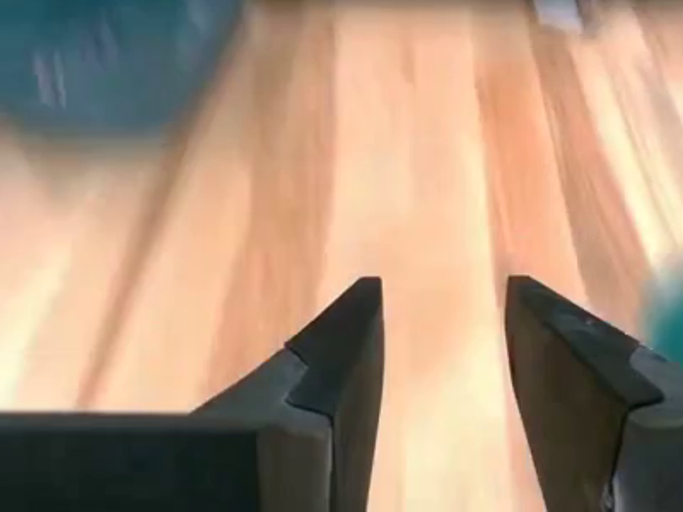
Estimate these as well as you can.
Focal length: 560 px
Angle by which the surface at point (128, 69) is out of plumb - 3°
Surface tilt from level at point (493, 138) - 0°
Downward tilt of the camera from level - 55°
